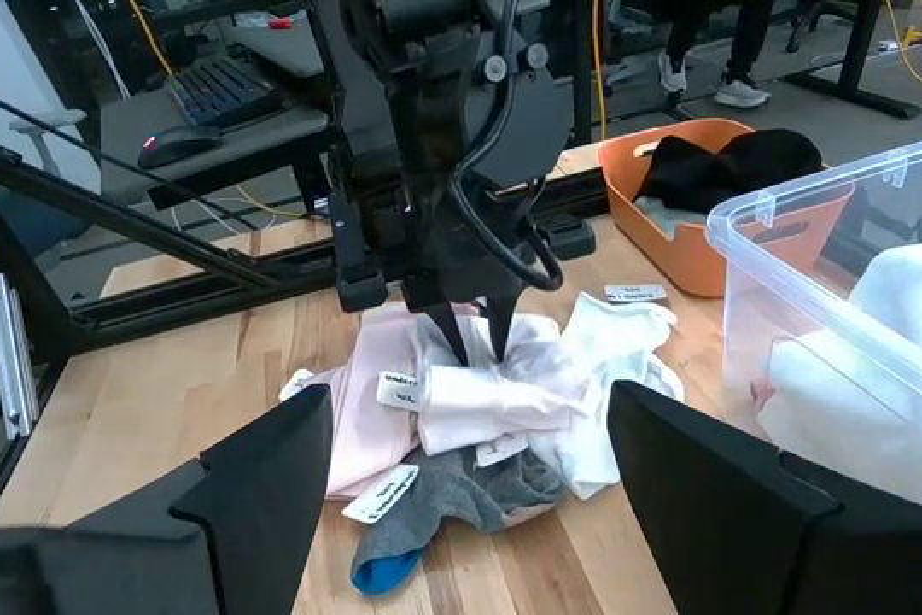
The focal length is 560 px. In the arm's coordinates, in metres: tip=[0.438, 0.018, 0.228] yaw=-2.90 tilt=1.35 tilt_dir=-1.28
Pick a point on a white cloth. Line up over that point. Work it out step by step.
White cloth: at (873, 426)
Where the gripper would land: below the picture
Error right in the picture ≈ 0.167 m
Error up in the picture ≈ 0.103 m
Picture right, in the arm's axes = (cos(yaw), sin(yaw)) = (cos(-2.90), sin(-2.90)) = (-0.971, -0.239)
Picture up, in the arm's axes = (-sin(yaw), cos(yaw)) = (0.239, -0.971)
Move = error right * picture right + error up * picture up = 0.167 * (-0.971, -0.239) + 0.103 * (0.239, -0.971) = (-0.138, -0.140) m
Target = tip + move = (0.438, 0.018) + (-0.138, -0.140) = (0.300, -0.122) m
Length of the move = sqrt((-0.138)^2 + (-0.140)^2) = 0.197 m
Lined up before moving (within 0.02 m)? 0.197 >= 0.02, so no
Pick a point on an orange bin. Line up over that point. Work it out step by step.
Orange bin: at (683, 255)
Where the gripper would land: below the picture
Error right in the picture ≈ 0.166 m
Error up in the picture ≈ 0.326 m
Picture right, in the arm's axes = (cos(yaw), sin(yaw)) = (cos(-2.90), sin(-2.90)) = (-0.971, -0.239)
Picture up, in the arm's axes = (-sin(yaw), cos(yaw)) = (0.239, -0.971)
Move = error right * picture right + error up * picture up = 0.166 * (-0.971, -0.239) + 0.326 * (0.239, -0.971) = (-0.083, -0.356) m
Target = tip + move = (0.438, 0.018) + (-0.083, -0.356) = (0.355, -0.338) m
Length of the move = sqrt((-0.083)^2 + (-0.356)^2) = 0.366 m
Lined up before moving (within 0.02 m)? 0.366 >= 0.02, so no
